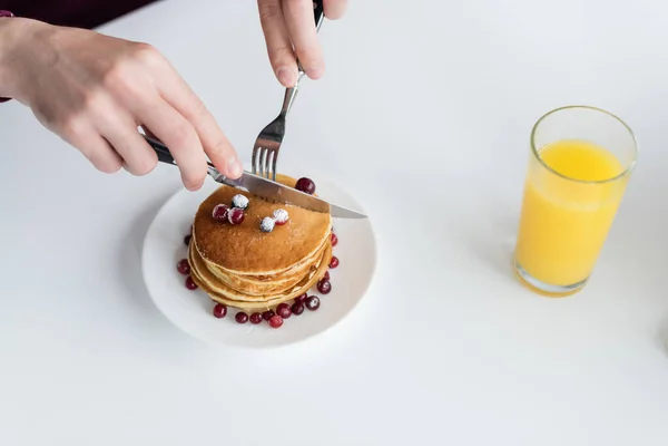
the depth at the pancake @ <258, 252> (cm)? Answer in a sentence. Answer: Measured from the camera, the pancake @ <258, 252> is 87.6cm away.
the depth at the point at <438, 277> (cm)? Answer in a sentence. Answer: Measured from the camera, the point at <438, 277> is 90.5cm away.
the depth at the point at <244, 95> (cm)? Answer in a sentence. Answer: Measured from the camera, the point at <244, 95> is 104.2cm away.
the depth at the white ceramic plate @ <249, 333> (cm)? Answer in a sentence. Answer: Measured from the camera, the white ceramic plate @ <249, 333> is 86.2cm away.
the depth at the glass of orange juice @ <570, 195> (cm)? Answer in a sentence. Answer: Measured from the camera, the glass of orange juice @ <570, 195> is 81.7cm away.
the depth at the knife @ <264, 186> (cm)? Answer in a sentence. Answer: Measured from the camera, the knife @ <264, 186> is 88.2cm away.
